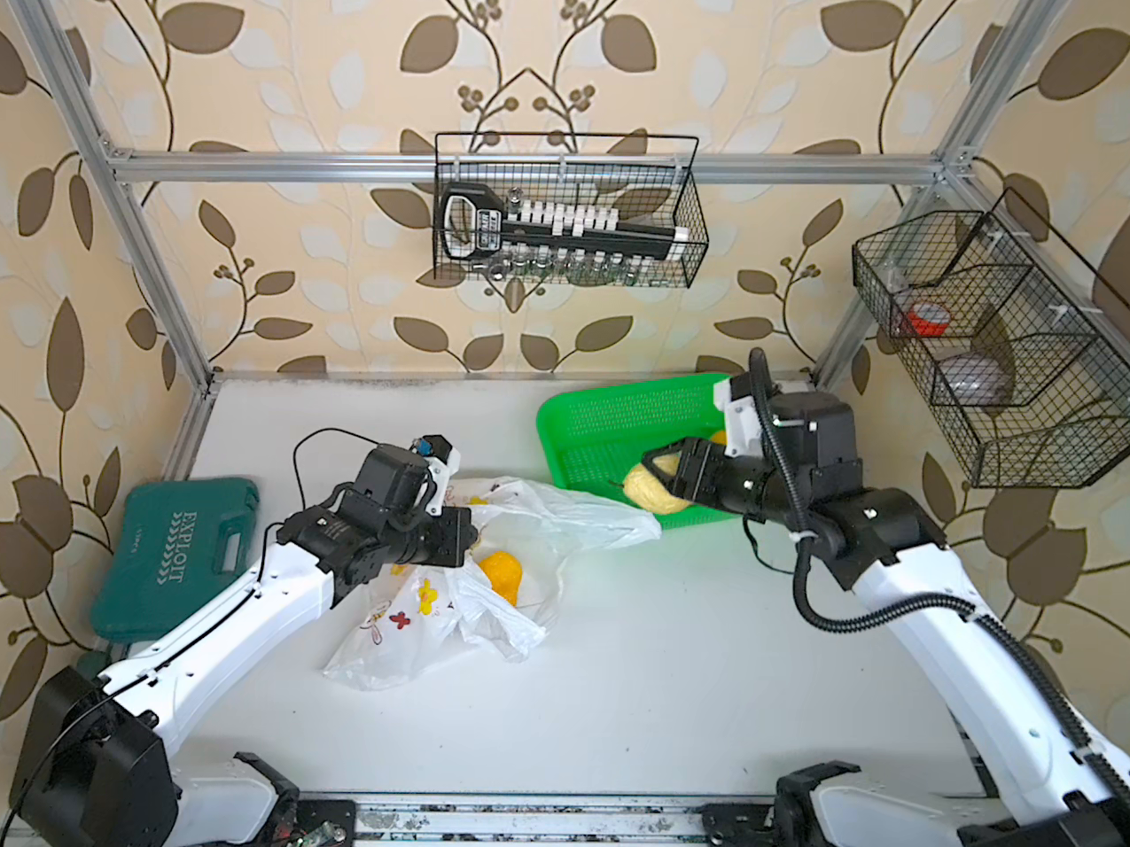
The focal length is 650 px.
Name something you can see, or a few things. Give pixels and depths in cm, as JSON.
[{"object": "red tape roll", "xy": [928, 319], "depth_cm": 82.8}, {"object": "black white tool set", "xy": [479, 221], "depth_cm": 85.5}]
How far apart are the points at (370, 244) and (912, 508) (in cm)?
83.0
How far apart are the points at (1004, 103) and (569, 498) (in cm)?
76.5
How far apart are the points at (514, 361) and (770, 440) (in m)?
0.709
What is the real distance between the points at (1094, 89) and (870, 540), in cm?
65.1
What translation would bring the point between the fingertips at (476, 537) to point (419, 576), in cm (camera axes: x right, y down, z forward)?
-7.0, 4.6, -1.4
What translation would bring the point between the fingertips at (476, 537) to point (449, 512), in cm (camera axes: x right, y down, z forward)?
-3.0, -4.1, -9.5
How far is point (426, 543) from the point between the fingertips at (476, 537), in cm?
12.9
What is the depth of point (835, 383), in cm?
125.1
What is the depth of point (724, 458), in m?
0.673
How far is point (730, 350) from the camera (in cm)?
121.2
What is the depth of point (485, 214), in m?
0.843
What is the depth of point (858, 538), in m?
0.510
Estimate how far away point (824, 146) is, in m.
0.928
